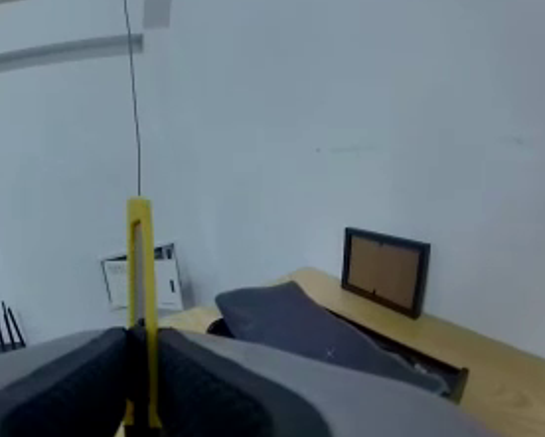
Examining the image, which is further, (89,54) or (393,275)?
(89,54)

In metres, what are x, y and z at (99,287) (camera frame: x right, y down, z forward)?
(-0.604, 0.273, 0.951)

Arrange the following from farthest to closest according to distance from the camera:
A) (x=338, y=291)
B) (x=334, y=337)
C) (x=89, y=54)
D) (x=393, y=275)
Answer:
(x=89, y=54) → (x=338, y=291) → (x=393, y=275) → (x=334, y=337)

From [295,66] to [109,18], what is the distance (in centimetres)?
72.5

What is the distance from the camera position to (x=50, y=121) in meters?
0.750

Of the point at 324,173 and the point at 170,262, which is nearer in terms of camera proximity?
the point at 324,173

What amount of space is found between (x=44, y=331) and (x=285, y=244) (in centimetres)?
91.8

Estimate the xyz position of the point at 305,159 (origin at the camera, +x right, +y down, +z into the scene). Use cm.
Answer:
(6.6, -11.3, 60.4)

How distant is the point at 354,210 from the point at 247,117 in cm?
33.4

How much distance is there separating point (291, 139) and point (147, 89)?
2.094 feet

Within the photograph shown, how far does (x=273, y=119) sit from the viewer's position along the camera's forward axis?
639mm

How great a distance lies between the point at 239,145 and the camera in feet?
2.478

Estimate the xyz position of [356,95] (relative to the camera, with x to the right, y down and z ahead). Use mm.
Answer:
(141, -186, 477)

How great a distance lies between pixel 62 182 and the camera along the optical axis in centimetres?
80.9

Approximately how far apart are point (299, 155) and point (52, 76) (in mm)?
838

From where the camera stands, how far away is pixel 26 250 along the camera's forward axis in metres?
0.769

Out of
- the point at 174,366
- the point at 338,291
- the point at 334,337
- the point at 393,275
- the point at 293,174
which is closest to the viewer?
the point at 174,366

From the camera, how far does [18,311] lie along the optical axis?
78.0cm

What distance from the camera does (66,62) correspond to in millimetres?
745

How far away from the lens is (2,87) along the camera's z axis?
2.062 ft

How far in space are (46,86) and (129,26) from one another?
0.366 metres

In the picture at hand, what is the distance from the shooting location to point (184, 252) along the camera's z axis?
111.4cm
